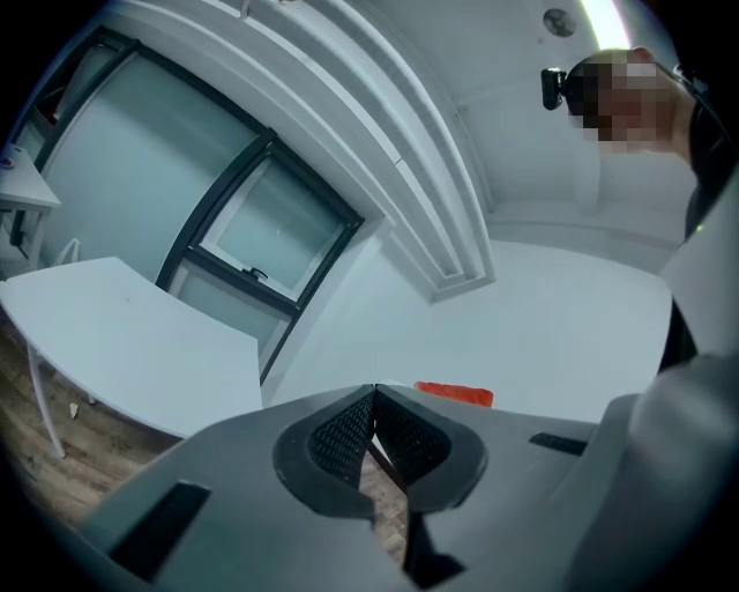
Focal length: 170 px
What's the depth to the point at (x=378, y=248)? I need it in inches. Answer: About 43.5 in.
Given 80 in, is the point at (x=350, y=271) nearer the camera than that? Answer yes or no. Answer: yes
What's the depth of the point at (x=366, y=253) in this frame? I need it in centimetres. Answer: 107.0 cm or so.
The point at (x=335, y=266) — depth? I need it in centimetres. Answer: That's 118.0 cm.
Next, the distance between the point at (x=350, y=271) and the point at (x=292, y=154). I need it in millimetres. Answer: The distance is about 847 mm.
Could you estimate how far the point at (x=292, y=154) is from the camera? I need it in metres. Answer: Depth: 0.864 m.
